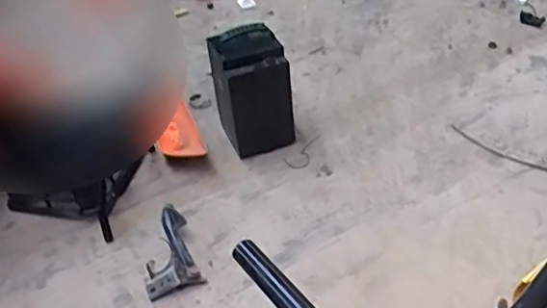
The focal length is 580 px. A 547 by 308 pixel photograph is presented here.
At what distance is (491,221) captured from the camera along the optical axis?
1.29 meters

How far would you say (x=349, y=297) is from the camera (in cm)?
113.9

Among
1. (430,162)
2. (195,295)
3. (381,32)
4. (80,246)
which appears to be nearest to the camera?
(195,295)

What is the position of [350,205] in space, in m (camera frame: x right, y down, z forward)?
(0.175, 0.118, 1.312)

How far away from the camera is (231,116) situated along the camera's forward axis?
1483 millimetres

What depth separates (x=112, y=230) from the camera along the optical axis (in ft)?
4.10

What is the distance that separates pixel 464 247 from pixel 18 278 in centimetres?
92.3

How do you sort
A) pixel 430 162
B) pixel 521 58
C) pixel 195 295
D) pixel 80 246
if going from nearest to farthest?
1. pixel 195 295
2. pixel 80 246
3. pixel 430 162
4. pixel 521 58

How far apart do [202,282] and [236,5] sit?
1383 millimetres

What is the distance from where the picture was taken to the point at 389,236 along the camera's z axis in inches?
48.71

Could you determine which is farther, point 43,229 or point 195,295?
point 43,229

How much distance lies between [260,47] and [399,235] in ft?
1.88

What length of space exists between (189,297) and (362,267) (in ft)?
1.17

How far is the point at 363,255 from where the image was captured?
1.20 meters

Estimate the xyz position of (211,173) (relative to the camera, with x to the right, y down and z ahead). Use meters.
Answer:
(-0.154, 0.049, 1.429)

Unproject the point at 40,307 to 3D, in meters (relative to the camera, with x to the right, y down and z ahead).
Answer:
(-0.446, 0.294, 1.102)

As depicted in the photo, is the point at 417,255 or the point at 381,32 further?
the point at 381,32

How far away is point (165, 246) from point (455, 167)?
733 mm

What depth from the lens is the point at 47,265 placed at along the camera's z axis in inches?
46.56

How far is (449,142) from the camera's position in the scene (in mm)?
1520

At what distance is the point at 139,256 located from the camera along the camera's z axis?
1.22 m

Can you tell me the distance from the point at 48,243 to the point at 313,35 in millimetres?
1320

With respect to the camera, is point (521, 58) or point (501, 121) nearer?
point (501, 121)
